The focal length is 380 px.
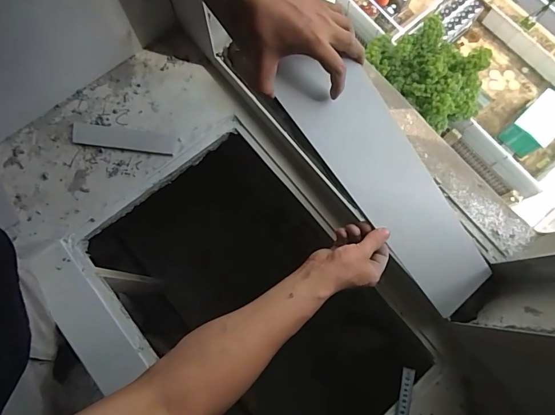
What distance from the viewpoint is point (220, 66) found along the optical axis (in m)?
0.854

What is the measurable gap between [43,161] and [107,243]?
3.051 feet

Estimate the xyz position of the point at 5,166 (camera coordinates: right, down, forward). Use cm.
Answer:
(-59.4, -8.9, 82.8)

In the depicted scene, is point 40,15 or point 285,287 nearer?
point 285,287

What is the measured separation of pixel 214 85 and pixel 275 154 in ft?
0.737

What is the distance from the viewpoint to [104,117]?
859 mm

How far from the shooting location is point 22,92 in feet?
2.735

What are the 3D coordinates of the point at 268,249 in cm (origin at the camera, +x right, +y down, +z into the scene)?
(-4.0, 19.0, 169.5)

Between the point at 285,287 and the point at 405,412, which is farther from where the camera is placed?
the point at 405,412

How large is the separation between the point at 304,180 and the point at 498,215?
429mm

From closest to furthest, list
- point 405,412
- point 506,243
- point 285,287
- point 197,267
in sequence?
point 285,287
point 405,412
point 506,243
point 197,267

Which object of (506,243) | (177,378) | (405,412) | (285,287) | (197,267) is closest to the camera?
(177,378)

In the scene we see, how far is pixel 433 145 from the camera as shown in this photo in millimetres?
858

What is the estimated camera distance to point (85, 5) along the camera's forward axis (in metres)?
0.794

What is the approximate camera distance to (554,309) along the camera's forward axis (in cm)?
54.8

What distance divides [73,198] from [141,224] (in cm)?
95.7

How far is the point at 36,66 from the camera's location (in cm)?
82.5

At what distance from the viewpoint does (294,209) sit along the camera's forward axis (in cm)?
169.3

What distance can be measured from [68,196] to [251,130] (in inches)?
16.53

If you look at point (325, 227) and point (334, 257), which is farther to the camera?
point (325, 227)

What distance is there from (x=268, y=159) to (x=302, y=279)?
37.9 centimetres

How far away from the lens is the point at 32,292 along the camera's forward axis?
0.707 m

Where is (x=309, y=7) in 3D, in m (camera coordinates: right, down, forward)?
(0.039, -0.242, 0.457)
